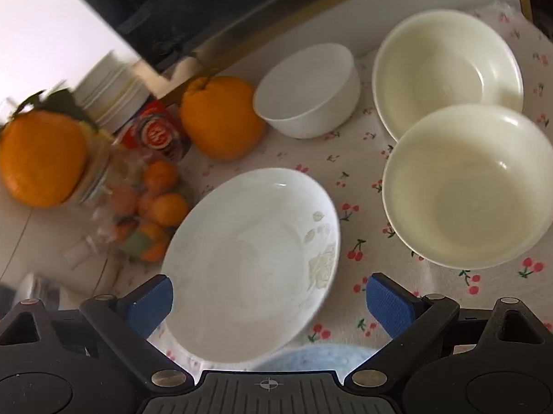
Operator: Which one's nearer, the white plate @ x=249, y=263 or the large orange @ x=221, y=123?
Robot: the white plate
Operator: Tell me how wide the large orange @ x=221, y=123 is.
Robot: 77 millimeters
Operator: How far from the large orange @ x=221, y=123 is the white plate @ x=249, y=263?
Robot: 146 millimeters
